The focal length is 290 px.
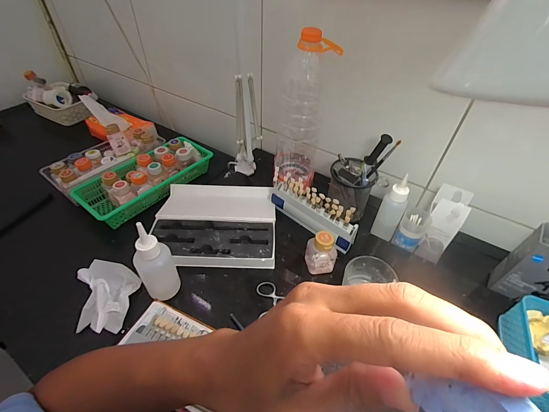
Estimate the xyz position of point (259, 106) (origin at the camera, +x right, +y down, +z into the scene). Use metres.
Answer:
(-0.036, -0.236, 0.683)

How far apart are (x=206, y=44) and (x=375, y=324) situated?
0.94 m

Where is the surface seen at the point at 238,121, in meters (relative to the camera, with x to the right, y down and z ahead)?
(-0.069, -0.164, 0.559)

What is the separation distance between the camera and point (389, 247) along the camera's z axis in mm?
573

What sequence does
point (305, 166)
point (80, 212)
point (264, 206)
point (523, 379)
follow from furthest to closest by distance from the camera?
point (80, 212)
point (305, 166)
point (264, 206)
point (523, 379)

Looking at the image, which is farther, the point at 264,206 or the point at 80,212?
the point at 80,212

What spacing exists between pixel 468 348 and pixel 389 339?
0.082 feet

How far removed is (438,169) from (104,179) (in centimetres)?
67.4

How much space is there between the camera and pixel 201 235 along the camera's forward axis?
0.50m

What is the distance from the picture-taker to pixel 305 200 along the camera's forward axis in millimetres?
523

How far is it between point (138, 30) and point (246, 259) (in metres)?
0.69

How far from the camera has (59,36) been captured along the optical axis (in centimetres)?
93.6

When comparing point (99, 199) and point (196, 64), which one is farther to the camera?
point (196, 64)

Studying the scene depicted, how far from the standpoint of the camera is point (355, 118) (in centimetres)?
56.3

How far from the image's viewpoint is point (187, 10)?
77.8 cm

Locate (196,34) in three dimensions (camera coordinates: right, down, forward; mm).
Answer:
(-228, -504, 844)

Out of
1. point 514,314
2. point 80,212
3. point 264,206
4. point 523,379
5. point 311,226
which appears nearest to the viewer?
point 523,379

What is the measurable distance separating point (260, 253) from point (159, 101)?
651 mm

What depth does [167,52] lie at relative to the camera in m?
0.84

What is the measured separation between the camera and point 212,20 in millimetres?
839

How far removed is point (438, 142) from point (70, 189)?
762 millimetres

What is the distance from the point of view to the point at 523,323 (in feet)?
1.20

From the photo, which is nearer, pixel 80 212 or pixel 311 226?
pixel 311 226
